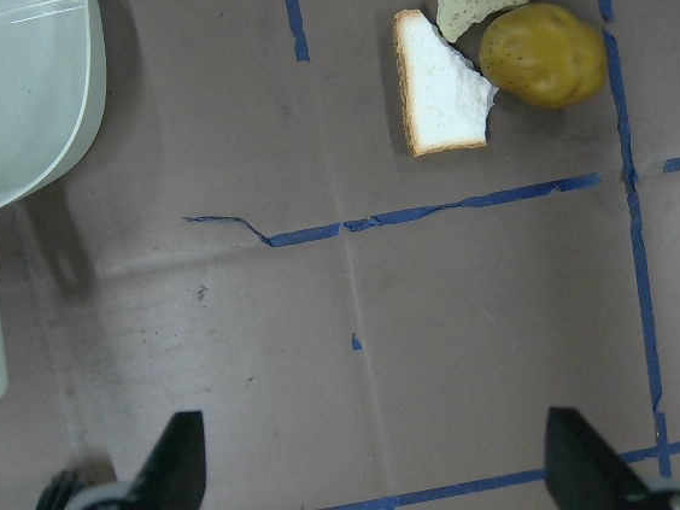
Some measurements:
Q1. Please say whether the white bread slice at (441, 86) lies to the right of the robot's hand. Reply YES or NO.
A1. YES

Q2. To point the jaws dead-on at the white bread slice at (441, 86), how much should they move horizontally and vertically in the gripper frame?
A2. Right 0.071 m / up 0.129 m

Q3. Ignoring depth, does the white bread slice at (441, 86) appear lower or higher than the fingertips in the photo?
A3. Higher

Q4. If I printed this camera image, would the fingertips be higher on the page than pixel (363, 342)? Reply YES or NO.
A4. NO

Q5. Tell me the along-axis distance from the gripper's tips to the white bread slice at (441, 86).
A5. About 0.280 m

